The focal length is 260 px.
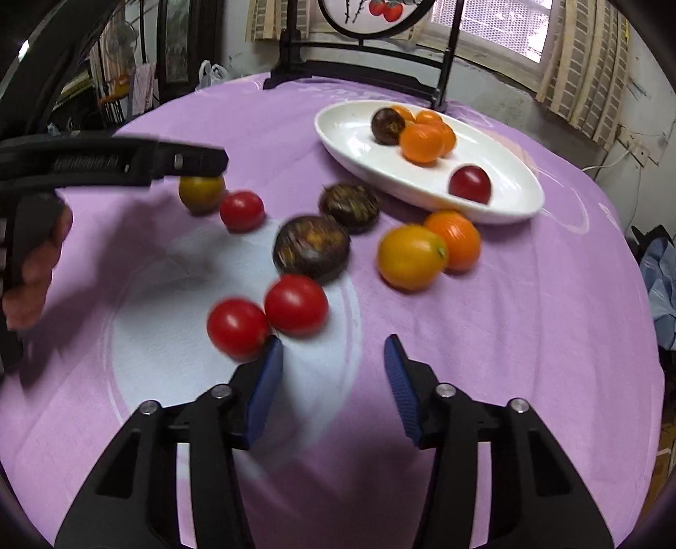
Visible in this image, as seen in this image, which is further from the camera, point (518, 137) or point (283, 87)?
point (283, 87)

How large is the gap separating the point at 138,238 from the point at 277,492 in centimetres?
19.8

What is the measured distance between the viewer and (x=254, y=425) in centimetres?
6.9

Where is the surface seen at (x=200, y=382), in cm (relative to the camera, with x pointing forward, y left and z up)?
(11.0, 6.7, -5.3)

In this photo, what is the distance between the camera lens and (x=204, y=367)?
11.5 centimetres

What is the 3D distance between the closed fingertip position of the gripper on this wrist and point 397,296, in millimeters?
48

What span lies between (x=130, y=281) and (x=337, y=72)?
20.63 inches

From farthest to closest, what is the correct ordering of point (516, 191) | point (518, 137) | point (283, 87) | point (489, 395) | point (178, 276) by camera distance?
point (283, 87) → point (518, 137) → point (516, 191) → point (178, 276) → point (489, 395)

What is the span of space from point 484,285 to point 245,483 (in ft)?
0.61

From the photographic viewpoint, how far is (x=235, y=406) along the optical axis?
7.1cm

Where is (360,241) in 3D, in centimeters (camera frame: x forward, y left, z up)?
(17.4, -1.8, 2.3)

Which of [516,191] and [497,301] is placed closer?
[497,301]

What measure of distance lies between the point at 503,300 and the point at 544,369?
58 mm

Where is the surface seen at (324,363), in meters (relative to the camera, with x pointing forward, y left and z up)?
(0.124, 0.005, -0.043)

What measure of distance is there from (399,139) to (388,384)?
248mm

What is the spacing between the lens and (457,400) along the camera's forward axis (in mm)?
69

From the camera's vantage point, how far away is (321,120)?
0.772 feet

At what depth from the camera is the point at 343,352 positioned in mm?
128

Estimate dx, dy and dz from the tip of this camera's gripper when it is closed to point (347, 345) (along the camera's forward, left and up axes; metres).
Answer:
(0.001, -0.005, 0.001)

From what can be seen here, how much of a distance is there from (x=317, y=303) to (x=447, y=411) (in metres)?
0.08

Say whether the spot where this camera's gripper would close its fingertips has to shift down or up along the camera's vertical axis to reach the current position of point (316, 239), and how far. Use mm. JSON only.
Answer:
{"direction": "up", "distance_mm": 57}

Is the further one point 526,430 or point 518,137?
point 518,137

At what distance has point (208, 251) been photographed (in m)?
0.16

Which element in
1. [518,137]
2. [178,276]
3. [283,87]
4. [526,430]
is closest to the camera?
[526,430]

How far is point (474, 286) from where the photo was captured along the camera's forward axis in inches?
6.25

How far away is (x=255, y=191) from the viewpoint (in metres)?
0.20

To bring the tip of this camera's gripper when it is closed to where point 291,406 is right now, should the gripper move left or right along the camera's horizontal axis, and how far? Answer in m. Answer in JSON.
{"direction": "left", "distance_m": 0.021}
